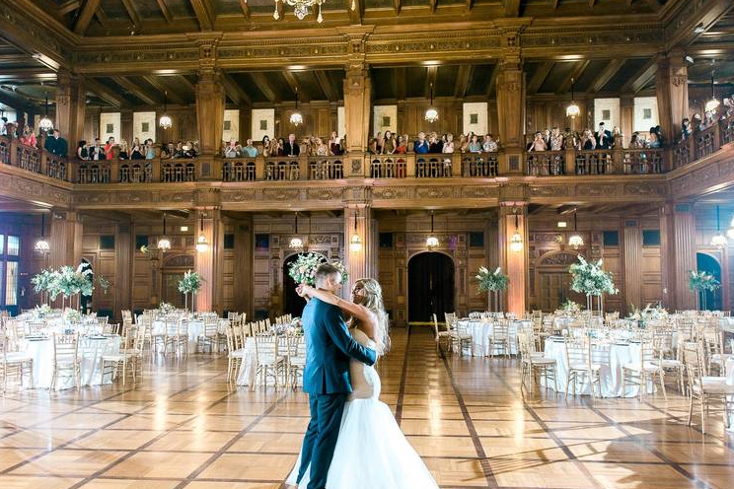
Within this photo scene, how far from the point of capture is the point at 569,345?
26.1 ft

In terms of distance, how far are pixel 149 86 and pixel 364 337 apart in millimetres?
15811

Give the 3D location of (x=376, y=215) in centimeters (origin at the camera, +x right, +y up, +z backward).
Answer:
(28, 87, -1707)

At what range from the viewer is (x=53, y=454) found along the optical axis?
16.3ft

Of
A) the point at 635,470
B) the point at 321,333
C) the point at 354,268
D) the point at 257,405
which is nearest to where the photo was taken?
the point at 321,333

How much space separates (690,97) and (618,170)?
5116 millimetres

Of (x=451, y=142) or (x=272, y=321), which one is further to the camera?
(x=272, y=321)

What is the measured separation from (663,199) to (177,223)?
14.2 meters

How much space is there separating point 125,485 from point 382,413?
2042mm

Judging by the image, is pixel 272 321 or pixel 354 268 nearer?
pixel 354 268

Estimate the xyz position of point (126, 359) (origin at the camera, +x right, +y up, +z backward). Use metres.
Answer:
(-4.05, -1.94, -9.57)

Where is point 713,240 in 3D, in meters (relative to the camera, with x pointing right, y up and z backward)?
(8.52, 0.11, -14.19)

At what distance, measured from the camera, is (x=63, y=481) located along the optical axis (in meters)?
4.29

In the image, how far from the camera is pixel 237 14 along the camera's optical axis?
49.4 feet

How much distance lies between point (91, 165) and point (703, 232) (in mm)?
17793

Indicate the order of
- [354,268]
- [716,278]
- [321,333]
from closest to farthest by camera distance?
[321,333] < [354,268] < [716,278]

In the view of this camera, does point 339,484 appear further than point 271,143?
No

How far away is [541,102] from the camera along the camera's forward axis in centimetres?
1797

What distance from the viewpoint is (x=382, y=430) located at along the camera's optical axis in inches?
150

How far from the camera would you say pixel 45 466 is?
463cm

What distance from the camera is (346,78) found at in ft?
47.5

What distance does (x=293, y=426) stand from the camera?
20.0ft

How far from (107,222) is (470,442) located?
54.3ft
